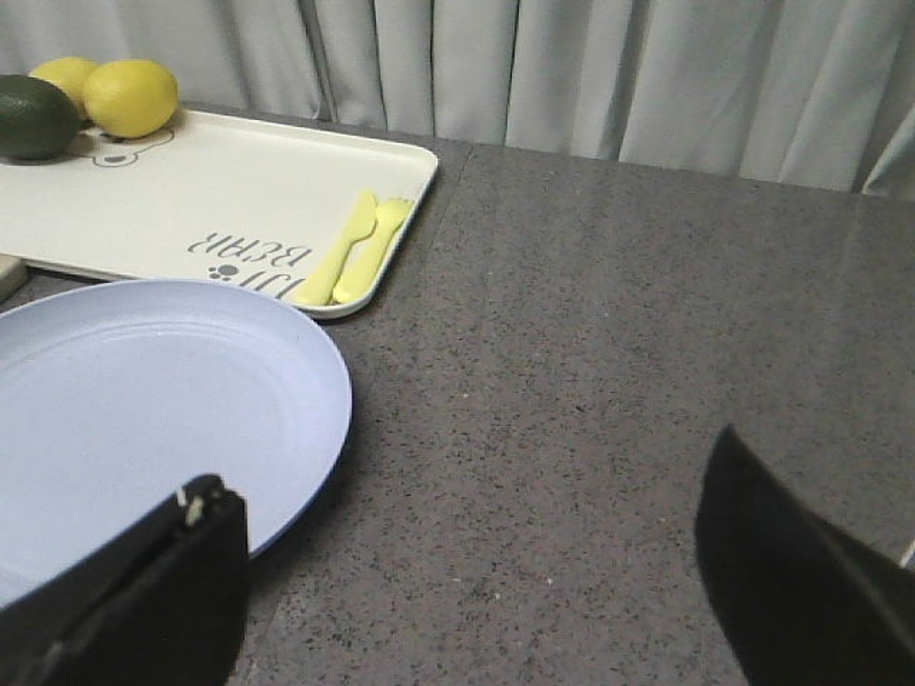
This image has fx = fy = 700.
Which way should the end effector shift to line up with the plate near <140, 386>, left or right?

left

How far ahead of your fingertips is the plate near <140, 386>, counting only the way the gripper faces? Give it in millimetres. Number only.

259

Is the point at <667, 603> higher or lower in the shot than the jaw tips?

lower

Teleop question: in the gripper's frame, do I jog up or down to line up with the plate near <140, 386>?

down

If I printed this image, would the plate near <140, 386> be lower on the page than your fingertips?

no

